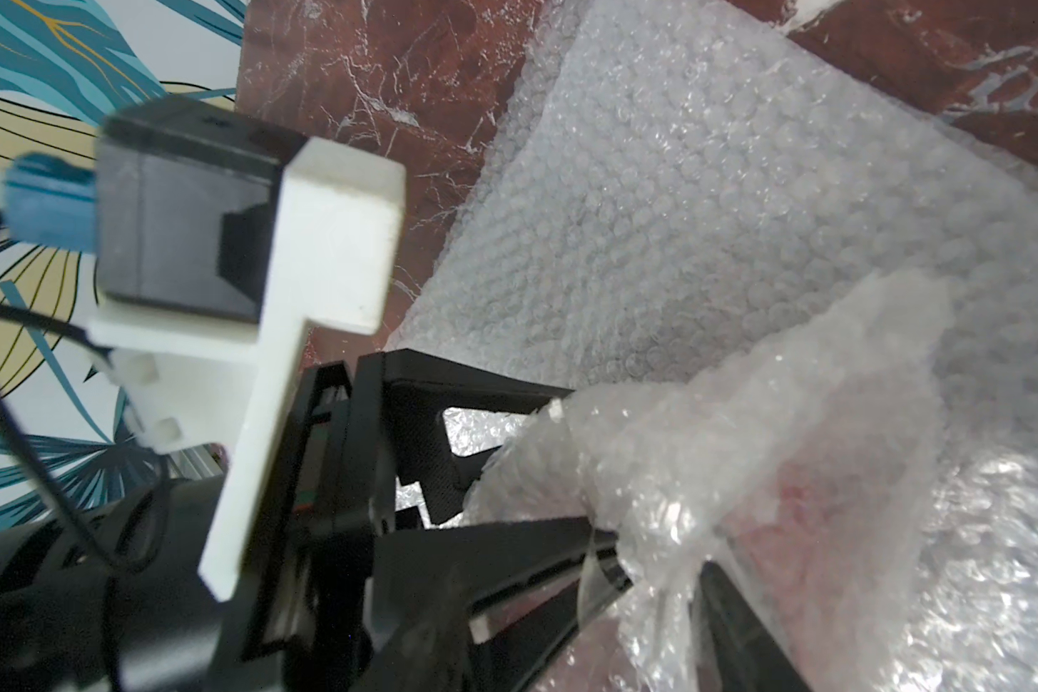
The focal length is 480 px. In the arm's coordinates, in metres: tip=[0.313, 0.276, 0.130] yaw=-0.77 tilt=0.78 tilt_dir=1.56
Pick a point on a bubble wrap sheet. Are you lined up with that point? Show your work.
Bubble wrap sheet: at (704, 182)
Going straight down, the gripper lands at: (740, 475)
Gap right in the image ~ -0.012 m
Gap up in the image ~ 0.109 m
Image right, in the arm's axes = (cos(yaw), sin(yaw)) = (cos(-0.77), sin(-0.77)) = (0.718, -0.696)
Image up, in the arm's axes = (-sin(yaw), cos(yaw)) = (0.696, 0.718)
Move = gap right * image right + gap up * image up = -0.012 * (0.718, -0.696) + 0.109 * (0.696, 0.718) = (0.067, 0.087) m
New position = tip + move = (0.313, 0.276) + (0.067, 0.087) = (0.380, 0.363) m
Distance to move = sqrt(0.067**2 + 0.087**2) = 0.110 m
Lined up (within 0.02 m)? 0.110 >= 0.02, so no
